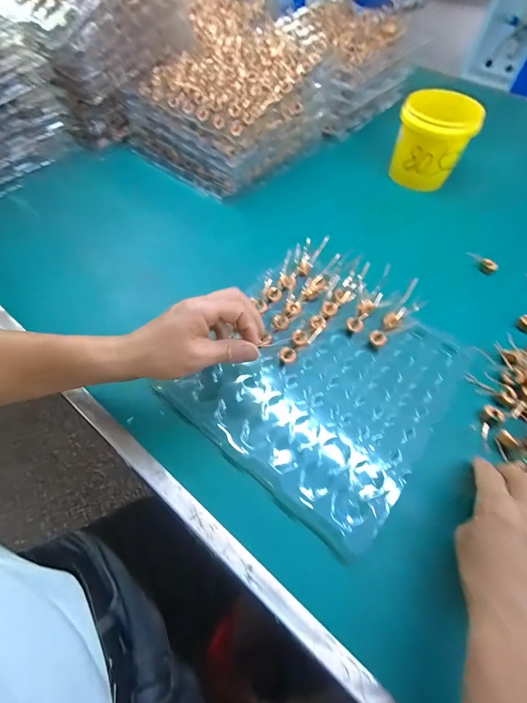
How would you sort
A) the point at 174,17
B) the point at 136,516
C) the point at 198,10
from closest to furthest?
the point at 136,516
the point at 174,17
the point at 198,10

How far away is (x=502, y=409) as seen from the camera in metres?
0.38

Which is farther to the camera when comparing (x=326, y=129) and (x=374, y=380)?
(x=326, y=129)

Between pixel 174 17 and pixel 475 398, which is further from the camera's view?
pixel 174 17

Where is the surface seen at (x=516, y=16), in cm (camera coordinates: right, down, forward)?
(128.8, -170.3, 166.5)

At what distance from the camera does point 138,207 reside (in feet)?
2.16

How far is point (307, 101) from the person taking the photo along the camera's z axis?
60.2 centimetres

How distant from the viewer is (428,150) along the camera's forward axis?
0.54 meters

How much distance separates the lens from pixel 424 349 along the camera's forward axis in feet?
1.38

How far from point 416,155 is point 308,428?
524mm

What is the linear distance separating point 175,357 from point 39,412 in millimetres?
1047

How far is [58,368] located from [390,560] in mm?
345

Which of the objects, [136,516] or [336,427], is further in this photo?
[136,516]

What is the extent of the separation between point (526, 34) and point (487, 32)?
11.53 inches

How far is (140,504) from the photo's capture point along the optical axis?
0.49 meters

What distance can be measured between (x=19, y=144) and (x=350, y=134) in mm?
643

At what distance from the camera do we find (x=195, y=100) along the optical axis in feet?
1.85

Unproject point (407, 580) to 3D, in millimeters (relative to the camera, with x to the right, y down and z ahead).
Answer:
(126, 200, 287)

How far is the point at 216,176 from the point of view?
565mm

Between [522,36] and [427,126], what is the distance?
78.57 inches

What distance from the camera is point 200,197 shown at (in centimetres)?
61.1

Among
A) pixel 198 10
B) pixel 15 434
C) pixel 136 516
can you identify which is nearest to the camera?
pixel 136 516

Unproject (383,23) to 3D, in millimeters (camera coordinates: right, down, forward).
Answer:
(250, -681, 681)
